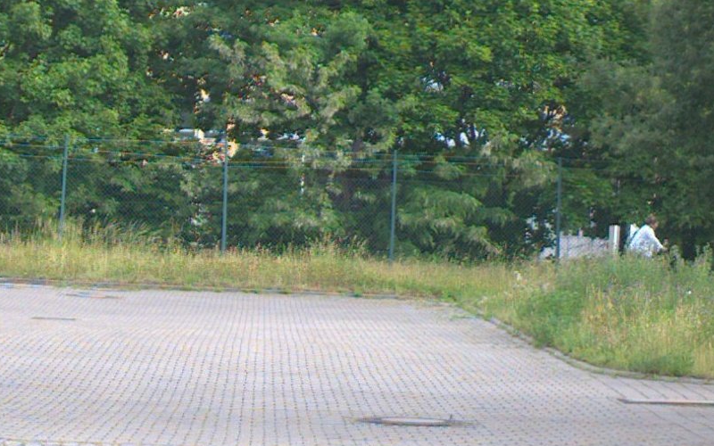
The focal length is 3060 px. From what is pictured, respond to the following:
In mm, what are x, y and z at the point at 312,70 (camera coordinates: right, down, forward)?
(-954, -3267, 66329)

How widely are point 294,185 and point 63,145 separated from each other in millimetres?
5432

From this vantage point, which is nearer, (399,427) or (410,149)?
(399,427)

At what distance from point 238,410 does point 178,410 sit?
1.43 ft

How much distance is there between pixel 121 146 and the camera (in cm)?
6714

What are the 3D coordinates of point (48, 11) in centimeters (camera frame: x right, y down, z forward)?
(-673, -460, 6663)

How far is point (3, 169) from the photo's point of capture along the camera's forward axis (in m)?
65.8

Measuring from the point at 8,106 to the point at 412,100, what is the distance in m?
9.17

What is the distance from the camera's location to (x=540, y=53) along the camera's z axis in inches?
2612

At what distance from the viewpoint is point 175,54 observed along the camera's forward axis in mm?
68563

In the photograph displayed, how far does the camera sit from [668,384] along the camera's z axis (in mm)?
26760

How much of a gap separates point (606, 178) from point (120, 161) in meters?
10.7

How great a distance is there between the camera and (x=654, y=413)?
2342 centimetres

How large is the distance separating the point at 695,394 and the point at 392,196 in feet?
147

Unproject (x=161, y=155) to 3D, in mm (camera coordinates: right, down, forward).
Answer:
(-4350, -1490, 68150)

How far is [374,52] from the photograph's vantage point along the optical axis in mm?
66282

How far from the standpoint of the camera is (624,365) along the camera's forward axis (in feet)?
93.8

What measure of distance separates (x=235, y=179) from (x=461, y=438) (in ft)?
157

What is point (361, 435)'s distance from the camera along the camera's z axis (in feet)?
65.1
